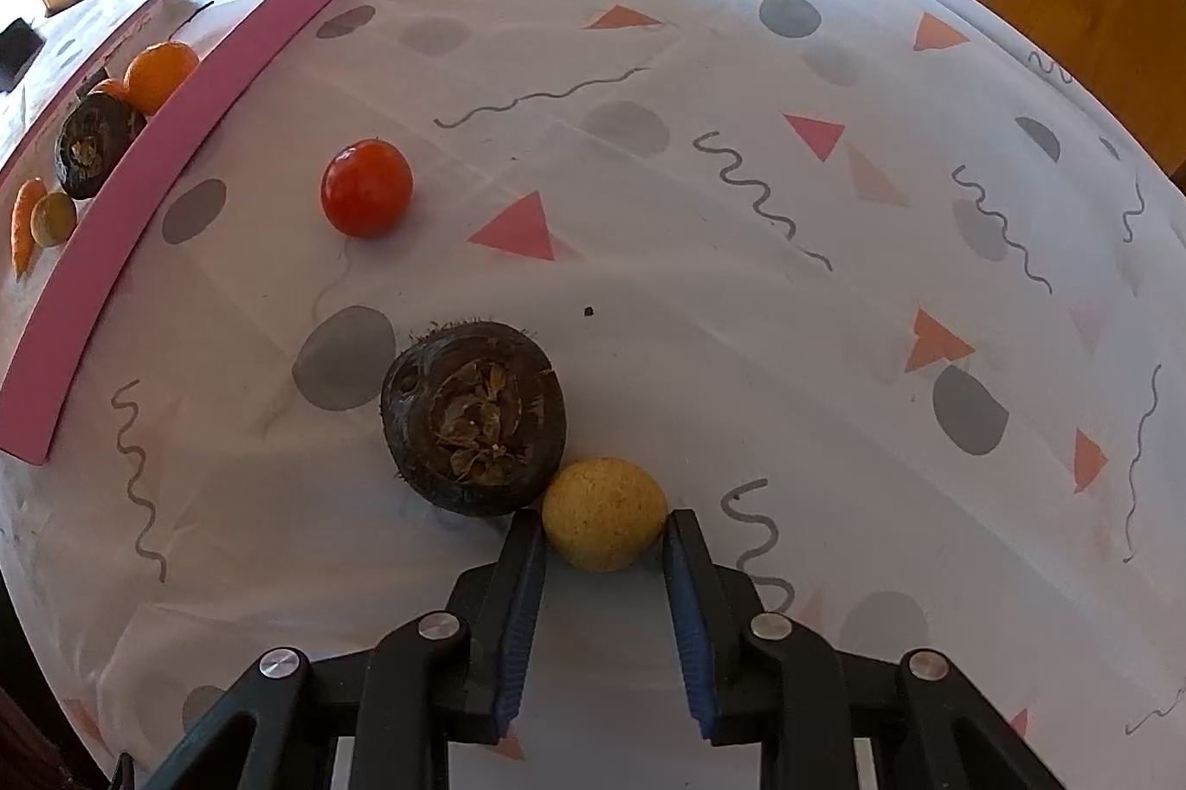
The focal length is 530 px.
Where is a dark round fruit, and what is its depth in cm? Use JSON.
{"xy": [473, 414], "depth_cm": 10.9}
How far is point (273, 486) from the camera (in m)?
0.12
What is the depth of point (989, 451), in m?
0.13
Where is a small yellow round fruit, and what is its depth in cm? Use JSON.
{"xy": [603, 511], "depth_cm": 10.6}
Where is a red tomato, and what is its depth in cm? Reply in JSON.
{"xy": [367, 183], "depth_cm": 13.2}
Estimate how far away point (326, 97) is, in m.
0.17
